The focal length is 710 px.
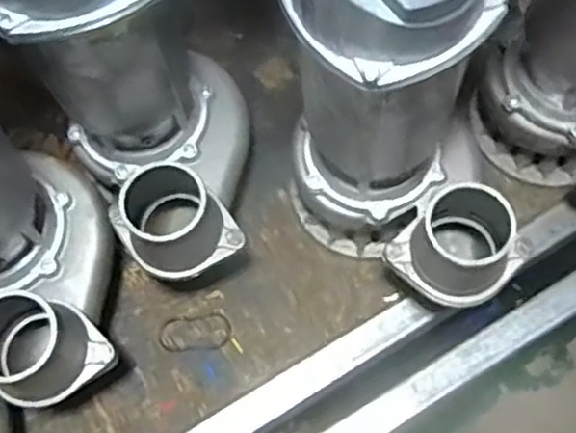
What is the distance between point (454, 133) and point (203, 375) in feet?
1.103

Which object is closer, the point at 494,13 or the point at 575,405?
the point at 494,13

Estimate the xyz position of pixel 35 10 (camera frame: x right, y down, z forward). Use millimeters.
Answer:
(-161, -132, 456)

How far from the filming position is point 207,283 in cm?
73.4

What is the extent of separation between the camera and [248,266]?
734 millimetres

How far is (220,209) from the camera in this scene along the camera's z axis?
2.135 ft

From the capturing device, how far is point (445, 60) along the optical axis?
44.5cm

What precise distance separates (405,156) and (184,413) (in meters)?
0.324

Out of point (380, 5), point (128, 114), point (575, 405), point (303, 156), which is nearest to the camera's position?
point (380, 5)

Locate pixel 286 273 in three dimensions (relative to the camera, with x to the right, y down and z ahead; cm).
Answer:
(-0.1, 5.8, 73.0)

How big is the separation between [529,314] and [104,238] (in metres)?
0.421

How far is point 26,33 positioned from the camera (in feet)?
1.525

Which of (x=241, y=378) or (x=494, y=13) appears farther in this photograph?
(x=241, y=378)

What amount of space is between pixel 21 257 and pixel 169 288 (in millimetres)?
155

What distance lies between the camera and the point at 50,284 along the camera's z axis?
63.9 centimetres

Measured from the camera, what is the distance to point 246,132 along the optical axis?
723 mm

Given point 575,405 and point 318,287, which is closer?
point 318,287

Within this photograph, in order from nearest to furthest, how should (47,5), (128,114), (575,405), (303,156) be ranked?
(47,5) → (128,114) → (303,156) → (575,405)

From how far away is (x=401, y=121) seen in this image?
0.513 metres

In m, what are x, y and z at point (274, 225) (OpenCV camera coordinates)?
(-0.015, 0.009, 0.750)

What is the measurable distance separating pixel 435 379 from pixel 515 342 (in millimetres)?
86

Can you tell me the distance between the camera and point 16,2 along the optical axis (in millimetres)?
454

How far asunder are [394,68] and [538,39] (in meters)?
0.243
